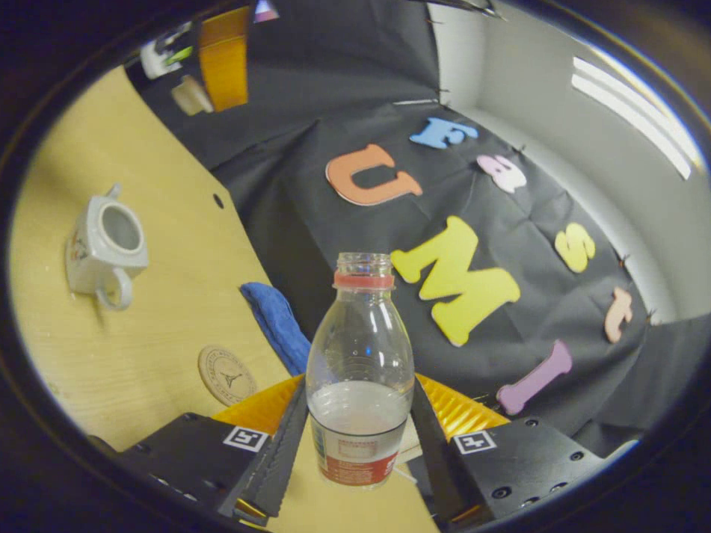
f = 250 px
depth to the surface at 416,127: 113 centimetres
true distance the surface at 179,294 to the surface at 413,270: 64 centimetres
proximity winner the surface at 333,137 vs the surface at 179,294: the surface at 179,294
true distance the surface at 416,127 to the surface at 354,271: 139 centimetres
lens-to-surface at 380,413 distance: 10 centimetres
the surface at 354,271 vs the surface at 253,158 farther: the surface at 253,158
